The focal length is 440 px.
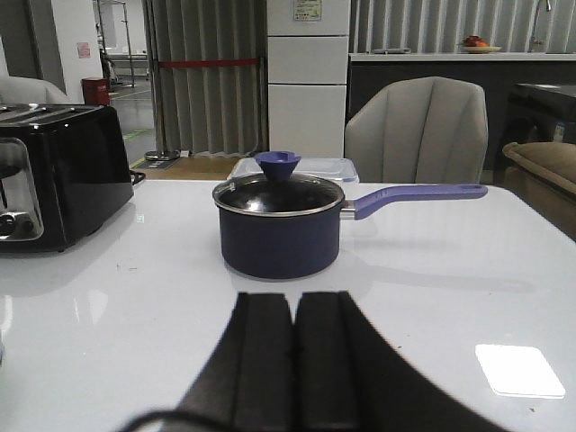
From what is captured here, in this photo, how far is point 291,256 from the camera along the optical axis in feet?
1.748

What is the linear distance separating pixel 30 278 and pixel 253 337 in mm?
553

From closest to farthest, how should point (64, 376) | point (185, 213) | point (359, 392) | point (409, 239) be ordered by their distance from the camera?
point (359, 392) < point (64, 376) < point (409, 239) < point (185, 213)

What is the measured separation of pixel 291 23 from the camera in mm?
3103

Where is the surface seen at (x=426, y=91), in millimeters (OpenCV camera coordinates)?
(490, -397, 1549)

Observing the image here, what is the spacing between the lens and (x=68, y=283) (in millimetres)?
542

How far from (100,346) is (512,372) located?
380 millimetres

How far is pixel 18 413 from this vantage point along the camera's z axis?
350 millimetres

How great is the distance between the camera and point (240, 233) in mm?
534

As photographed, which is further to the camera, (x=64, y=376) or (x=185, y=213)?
(x=185, y=213)

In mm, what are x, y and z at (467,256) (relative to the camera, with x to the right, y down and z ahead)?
(249, 70, 610)

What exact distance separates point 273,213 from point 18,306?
299 millimetres

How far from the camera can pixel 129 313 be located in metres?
0.480

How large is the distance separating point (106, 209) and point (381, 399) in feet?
2.266

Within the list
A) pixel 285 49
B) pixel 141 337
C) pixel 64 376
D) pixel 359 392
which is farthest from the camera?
pixel 285 49

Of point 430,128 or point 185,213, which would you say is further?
point 430,128

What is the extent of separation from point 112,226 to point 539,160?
1.367 m

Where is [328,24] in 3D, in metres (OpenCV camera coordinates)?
(0.302, -1.245, 3.068)

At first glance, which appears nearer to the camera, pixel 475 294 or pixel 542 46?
pixel 475 294

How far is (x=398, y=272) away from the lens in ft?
1.863

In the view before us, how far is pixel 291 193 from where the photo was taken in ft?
1.873

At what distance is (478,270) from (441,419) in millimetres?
550

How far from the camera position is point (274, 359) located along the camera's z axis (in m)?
0.088
